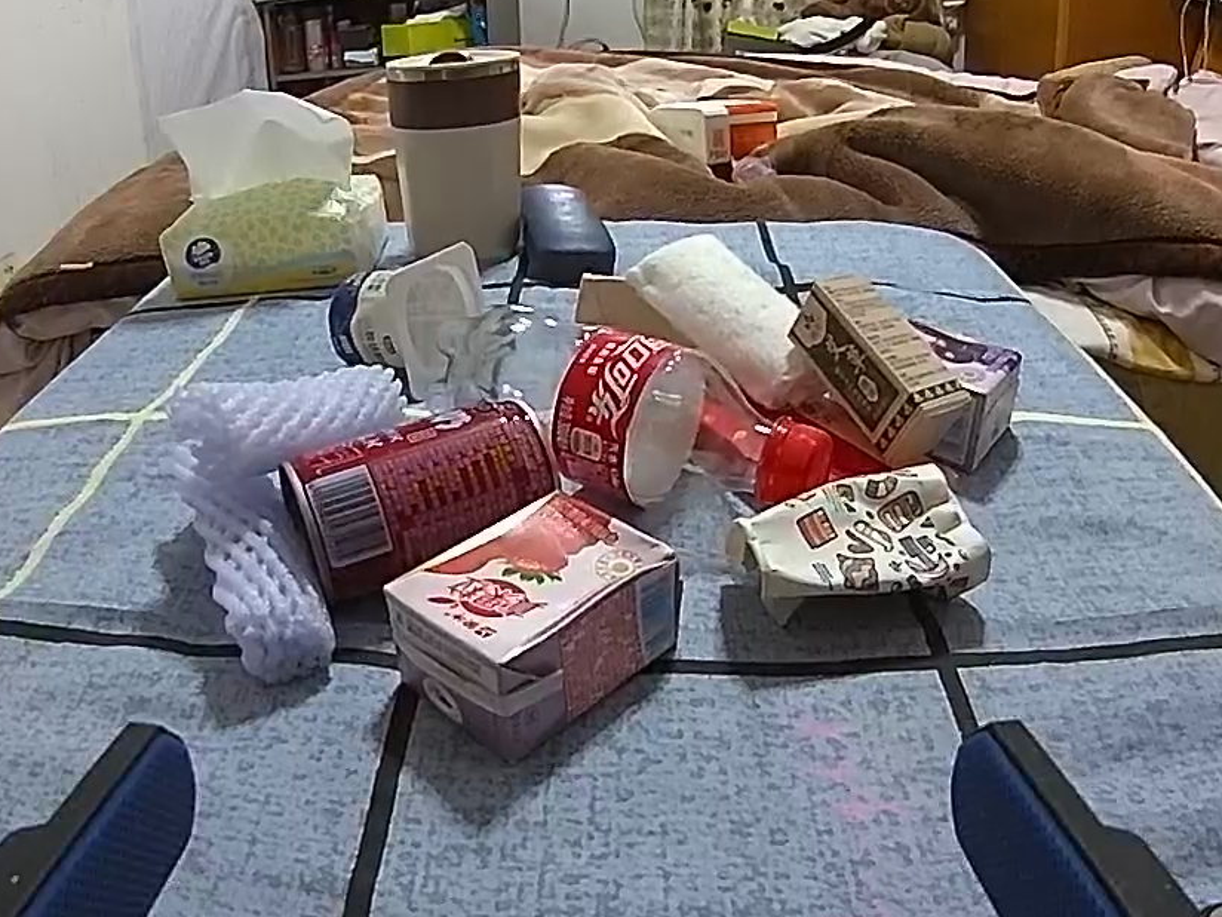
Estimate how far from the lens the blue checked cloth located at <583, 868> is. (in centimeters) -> ~20.4 cm
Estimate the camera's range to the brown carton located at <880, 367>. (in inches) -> ~12.5 in
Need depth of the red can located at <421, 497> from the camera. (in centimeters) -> ~28.0 cm
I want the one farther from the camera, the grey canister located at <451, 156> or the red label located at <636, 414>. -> the grey canister
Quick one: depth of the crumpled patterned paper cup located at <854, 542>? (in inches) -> ~10.7 in
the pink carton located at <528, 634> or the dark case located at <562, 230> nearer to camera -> the pink carton
